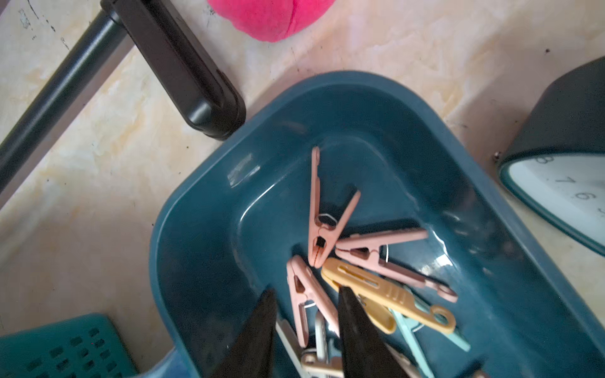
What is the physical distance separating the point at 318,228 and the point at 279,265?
0.158 ft

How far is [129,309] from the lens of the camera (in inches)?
8.20

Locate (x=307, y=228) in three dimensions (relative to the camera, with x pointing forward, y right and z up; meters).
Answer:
(0.163, 0.002, -0.031)

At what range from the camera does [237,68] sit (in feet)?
0.582

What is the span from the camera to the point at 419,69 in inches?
5.75

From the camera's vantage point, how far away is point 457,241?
0.438 ft

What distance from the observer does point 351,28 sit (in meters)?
0.159

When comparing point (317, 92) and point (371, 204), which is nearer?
point (317, 92)

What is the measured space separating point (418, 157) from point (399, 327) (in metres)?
0.105

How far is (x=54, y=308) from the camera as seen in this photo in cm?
23.1

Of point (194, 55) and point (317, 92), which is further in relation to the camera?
point (194, 55)

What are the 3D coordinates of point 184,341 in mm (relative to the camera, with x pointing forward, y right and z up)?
(115, -66, -79)

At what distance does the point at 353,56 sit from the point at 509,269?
0.154 m

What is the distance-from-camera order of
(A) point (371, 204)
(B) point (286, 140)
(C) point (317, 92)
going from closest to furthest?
(C) point (317, 92), (B) point (286, 140), (A) point (371, 204)

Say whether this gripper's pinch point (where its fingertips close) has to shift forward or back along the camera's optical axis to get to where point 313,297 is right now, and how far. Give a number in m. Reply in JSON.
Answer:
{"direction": "forward", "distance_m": 0.056}

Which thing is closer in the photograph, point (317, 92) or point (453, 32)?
point (317, 92)

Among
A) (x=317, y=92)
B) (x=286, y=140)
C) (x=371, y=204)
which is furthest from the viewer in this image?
(x=371, y=204)

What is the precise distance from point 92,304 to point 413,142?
0.326m

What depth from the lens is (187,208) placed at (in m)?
0.123

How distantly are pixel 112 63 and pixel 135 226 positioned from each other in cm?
14.0

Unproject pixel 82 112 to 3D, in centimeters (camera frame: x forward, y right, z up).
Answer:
(21.1, -22.2, 6.9)

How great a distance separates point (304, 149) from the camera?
5.86 inches

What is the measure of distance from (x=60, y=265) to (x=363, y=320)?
32.7 cm

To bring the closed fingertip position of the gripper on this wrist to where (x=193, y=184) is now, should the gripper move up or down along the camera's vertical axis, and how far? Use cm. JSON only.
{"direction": "up", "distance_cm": 5.2}

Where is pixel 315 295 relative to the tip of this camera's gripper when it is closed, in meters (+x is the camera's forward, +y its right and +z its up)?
(0.056, 0.007, -0.022)

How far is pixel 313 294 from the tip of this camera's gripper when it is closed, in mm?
61

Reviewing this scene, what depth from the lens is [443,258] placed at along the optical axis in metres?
0.141
